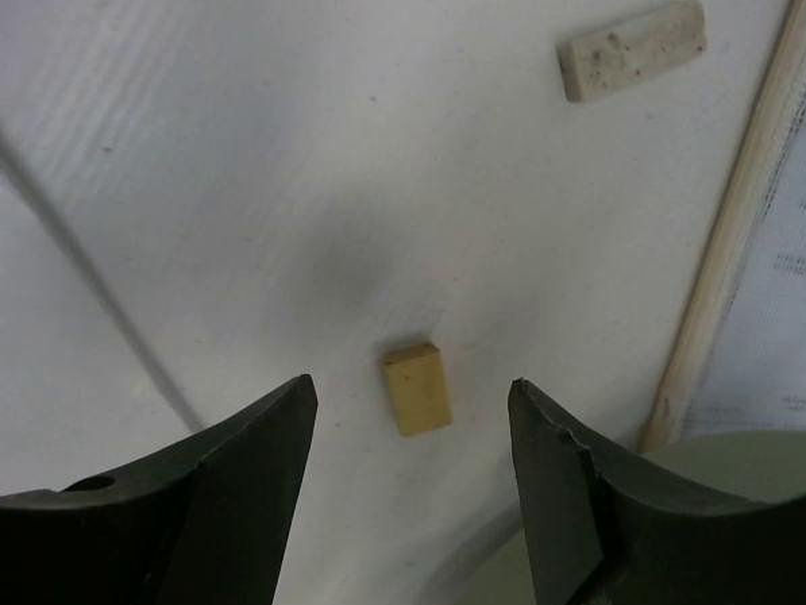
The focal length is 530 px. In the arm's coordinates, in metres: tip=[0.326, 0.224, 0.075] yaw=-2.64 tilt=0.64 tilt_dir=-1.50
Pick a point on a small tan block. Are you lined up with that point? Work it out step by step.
Small tan block: at (416, 388)
Spot straight below the gripper: (369, 326)
Error right in the picture ≈ 0.015 m
Error up in the picture ≈ -0.022 m
Picture right, in the arm's axes = (cos(yaw), sin(yaw)) = (cos(-2.64), sin(-2.64)) = (-0.877, -0.481)
Picture up, in the arm's axes = (-sin(yaw), cos(yaw)) = (0.481, -0.877)
Move = error right × picture right + error up × picture up = 0.015 × (-0.877, -0.481) + (-0.022) × (0.481, -0.877) = (-0.024, 0.012) m
New position = tip + move = (0.326, 0.224) + (-0.024, 0.012) = (0.302, 0.236) m
Length of the move = √((-0.024)² + 0.012²) = 0.027 m
Lined up (within 0.02 m)? 0.027 ≥ 0.02, so no
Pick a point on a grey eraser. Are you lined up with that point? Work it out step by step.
Grey eraser: at (635, 49)
Spot straight below the gripper: (369, 326)
Error right in the picture ≈ 0.096 m
Error up in the picture ≈ 0.101 m
Picture right, in the arm's axes = (cos(yaw), sin(yaw)) = (cos(-2.64), sin(-2.64)) = (-0.877, -0.481)
Picture up, in the arm's axes = (-sin(yaw), cos(yaw)) = (0.481, -0.877)
Move = error right × picture right + error up × picture up = 0.096 × (-0.877, -0.481) + 0.101 × (0.481, -0.877) = (-0.036, -0.135) m
New position = tip + move = (0.326, 0.224) + (-0.036, -0.135) = (0.290, 0.089) m
Length of the move = √((-0.036)² + (-0.135)²) = 0.140 m
Lined up (within 0.02 m)? 0.140 ≥ 0.02, so no
